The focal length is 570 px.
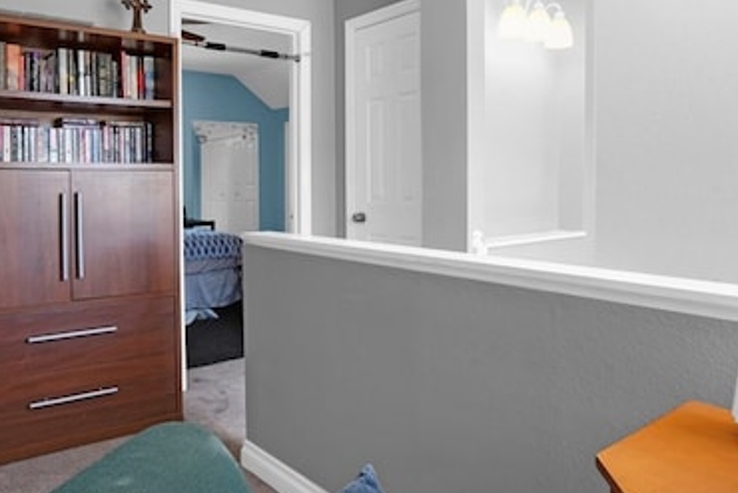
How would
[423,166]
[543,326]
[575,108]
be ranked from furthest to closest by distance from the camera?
[575,108] > [423,166] > [543,326]

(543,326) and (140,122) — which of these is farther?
(140,122)

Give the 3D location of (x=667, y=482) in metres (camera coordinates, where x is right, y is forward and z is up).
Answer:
(0.37, 0.79, -0.29)

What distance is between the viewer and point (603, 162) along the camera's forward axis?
12.1ft

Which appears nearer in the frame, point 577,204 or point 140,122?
point 140,122

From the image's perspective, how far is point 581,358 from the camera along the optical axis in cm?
129

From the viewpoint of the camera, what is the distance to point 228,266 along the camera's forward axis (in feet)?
16.2

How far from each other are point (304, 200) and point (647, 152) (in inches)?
82.9

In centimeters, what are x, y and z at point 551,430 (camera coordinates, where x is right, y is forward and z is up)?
(40, 136, -40)

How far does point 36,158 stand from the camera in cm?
246

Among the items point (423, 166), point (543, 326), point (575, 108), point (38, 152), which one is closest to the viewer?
point (543, 326)

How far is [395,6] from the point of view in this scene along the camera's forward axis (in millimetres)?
3291

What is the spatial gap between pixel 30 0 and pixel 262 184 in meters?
5.65

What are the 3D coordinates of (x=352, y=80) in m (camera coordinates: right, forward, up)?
(-0.12, 3.64, 1.10)

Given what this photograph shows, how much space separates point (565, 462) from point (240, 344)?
3.04 meters

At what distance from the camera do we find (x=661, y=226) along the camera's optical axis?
355 cm

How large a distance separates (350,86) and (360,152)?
448 mm

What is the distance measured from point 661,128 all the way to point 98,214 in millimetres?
3165

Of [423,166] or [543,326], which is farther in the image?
[423,166]

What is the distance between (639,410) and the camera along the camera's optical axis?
3.95 feet

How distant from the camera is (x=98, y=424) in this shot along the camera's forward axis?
2558 millimetres

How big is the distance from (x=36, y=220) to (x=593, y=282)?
2.22 meters

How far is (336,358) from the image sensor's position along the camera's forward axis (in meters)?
1.92
